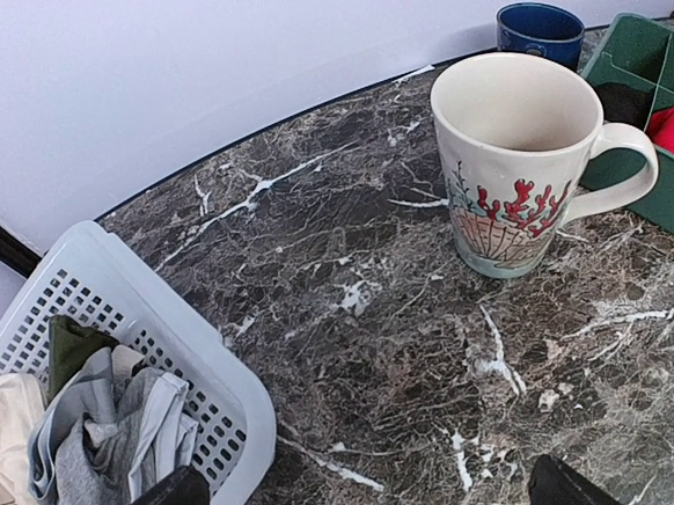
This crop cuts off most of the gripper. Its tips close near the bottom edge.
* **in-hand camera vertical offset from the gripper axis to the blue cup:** 19 cm up
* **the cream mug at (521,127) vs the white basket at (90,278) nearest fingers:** The cream mug
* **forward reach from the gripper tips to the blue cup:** 35 cm
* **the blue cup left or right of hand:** Right
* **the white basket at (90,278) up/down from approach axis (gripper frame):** 3 cm down
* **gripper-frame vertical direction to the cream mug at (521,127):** Up
